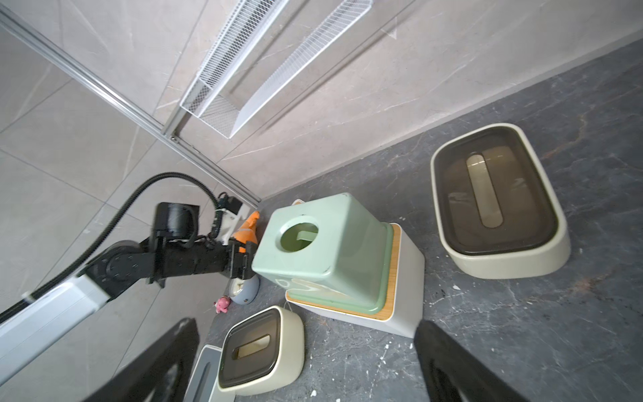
(1) Pixel (x=144, y=30) — depth? A rough figure will do.
Solution: About 541 millimetres.
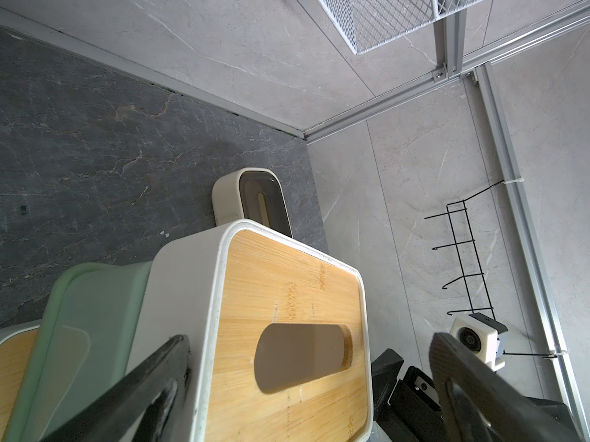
(2) Pixel (x=302, y=170) — depth? A rough figure will do.
Solution: About 701 millimetres.
